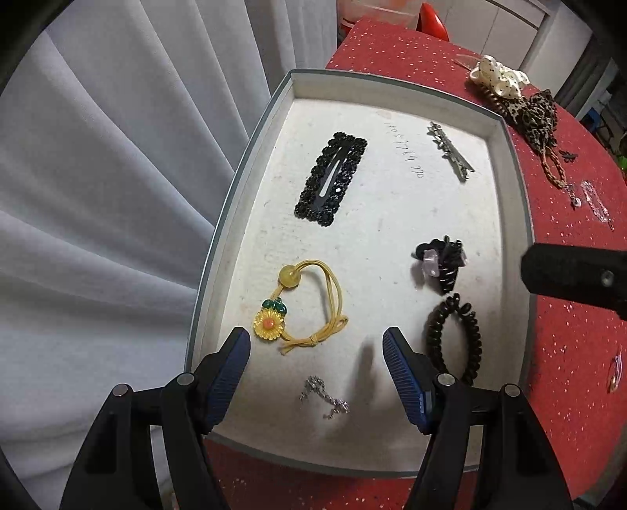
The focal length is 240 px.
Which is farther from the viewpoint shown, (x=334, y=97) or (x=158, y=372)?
(x=158, y=372)

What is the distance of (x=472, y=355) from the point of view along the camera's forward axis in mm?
132

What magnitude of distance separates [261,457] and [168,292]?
317 millimetres

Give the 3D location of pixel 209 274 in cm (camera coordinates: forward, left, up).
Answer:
(13.3, 6.2, -0.3)

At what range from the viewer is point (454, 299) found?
0.14 meters

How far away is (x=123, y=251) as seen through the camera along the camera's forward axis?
0.840 feet

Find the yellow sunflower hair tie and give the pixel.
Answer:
(268, 324)

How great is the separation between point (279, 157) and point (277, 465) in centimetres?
23.9

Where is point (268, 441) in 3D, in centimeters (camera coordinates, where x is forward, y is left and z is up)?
(13.3, 3.2, -11.9)

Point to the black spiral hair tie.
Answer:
(454, 337)

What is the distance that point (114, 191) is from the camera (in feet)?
0.60

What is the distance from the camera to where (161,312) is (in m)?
0.36

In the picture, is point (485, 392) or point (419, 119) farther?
point (419, 119)

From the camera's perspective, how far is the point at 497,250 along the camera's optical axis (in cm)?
15.3

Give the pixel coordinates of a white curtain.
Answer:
(97, 195)

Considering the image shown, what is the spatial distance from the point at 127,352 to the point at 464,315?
1.511 ft

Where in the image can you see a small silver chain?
(325,396)

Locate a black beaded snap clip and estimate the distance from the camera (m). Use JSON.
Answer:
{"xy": [333, 178], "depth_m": 0.166}

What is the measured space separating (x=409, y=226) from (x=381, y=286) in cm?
4.9

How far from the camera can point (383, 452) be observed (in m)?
0.13

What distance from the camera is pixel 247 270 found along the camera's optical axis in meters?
0.16

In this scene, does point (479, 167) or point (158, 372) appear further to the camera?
point (158, 372)

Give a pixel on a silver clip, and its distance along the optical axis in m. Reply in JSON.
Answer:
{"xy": [451, 150], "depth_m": 0.169}
